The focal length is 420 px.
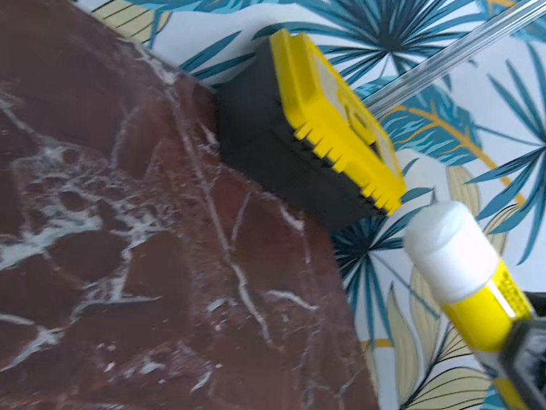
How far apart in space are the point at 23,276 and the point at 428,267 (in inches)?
13.55

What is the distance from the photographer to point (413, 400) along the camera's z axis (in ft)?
2.517

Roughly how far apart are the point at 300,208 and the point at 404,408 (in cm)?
41.1

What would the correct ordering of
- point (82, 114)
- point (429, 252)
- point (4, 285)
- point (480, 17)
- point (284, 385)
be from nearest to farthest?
point (429, 252), point (4, 285), point (82, 114), point (284, 385), point (480, 17)

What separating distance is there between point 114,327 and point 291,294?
29.9cm

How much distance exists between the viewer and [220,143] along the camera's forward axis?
676mm

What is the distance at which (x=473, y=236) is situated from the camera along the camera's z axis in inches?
4.56

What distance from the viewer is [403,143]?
870 millimetres

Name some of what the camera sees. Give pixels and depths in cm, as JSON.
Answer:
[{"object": "yellow glue stick", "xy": [471, 275], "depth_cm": 11.5}, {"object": "yellow lid", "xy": [321, 139], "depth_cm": 61.1}]

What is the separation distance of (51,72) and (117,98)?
7.4 centimetres

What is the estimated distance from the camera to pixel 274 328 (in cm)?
58.8

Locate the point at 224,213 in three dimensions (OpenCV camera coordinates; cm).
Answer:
(-6.0, 1.0, 61.2)

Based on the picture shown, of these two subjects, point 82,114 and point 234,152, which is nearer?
point 82,114

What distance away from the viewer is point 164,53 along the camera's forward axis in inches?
27.30

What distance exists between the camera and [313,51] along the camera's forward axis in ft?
2.090

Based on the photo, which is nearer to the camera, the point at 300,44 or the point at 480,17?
the point at 300,44

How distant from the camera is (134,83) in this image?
0.580 m

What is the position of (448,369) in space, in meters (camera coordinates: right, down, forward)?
(0.328, 0.289, 0.736)
